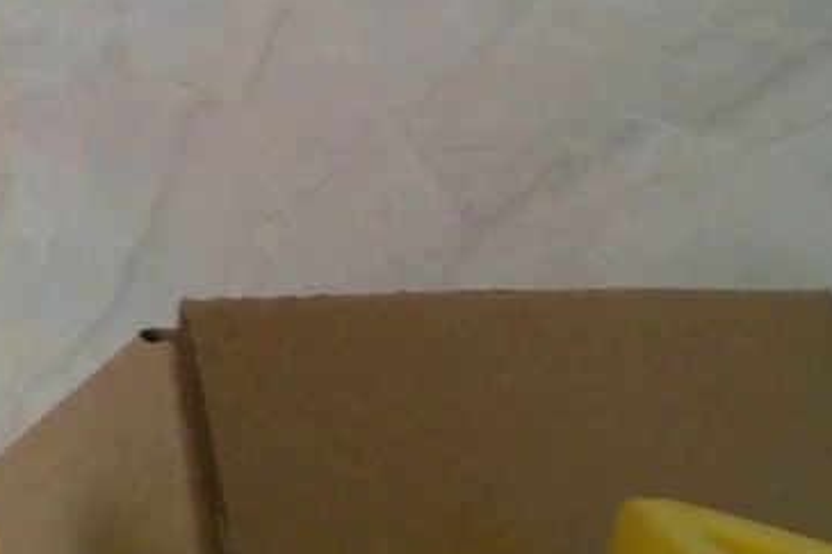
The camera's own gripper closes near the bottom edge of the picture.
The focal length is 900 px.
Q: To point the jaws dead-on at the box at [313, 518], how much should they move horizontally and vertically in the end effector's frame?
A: 0.1 cm right, 0.7 cm up.
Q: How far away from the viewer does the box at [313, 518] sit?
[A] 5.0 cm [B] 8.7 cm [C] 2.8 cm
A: B
